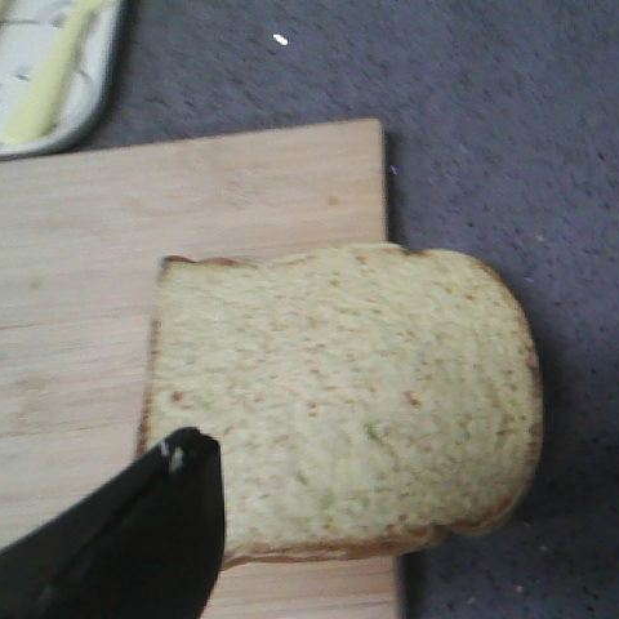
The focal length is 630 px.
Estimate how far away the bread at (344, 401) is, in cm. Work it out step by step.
Physical span ~ 14.4 cm
Opposite edges: (144, 412), (539, 391)
Span in pixels = sqrt((539 - 144)**2 + (412 - 391)**2) = 396 px
Depth = focal length * physical span / span in pixels = 630 * 14.4 / 396 = 22.9 cm
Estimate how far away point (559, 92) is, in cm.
30.9
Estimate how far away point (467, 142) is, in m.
0.303
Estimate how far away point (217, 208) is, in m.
0.281
